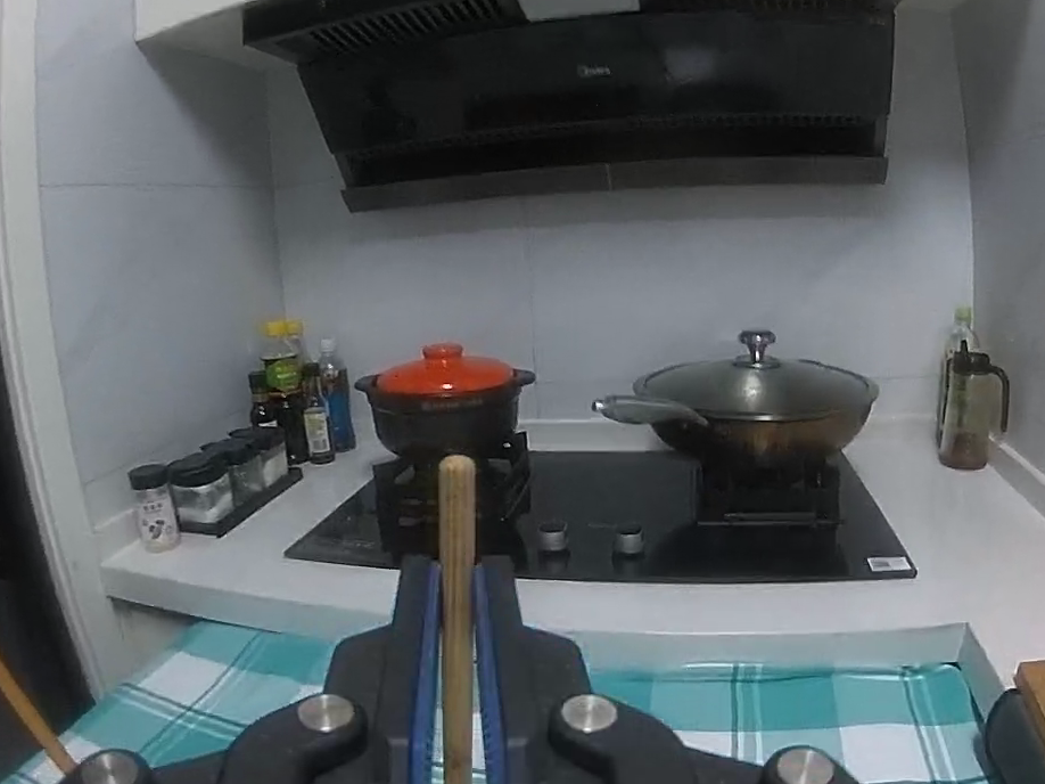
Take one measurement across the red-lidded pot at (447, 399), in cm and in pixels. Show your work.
Actual span ~ 19.8 cm
Opposite edges: (369, 399), (518, 399)
Span in pixels = 518 - 369 = 149 px
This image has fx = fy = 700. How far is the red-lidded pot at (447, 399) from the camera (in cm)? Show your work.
Distance = focal length * actual span / span in pixels = 700 * 19.8 / 149 = 93.0 cm
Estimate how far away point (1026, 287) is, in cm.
73.0
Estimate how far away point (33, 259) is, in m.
0.73
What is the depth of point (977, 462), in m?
0.85
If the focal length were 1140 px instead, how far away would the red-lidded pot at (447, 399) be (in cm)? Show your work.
Distance = focal length * actual span / span in pixels = 1140 * 19.8 / 149 = 151.5 cm
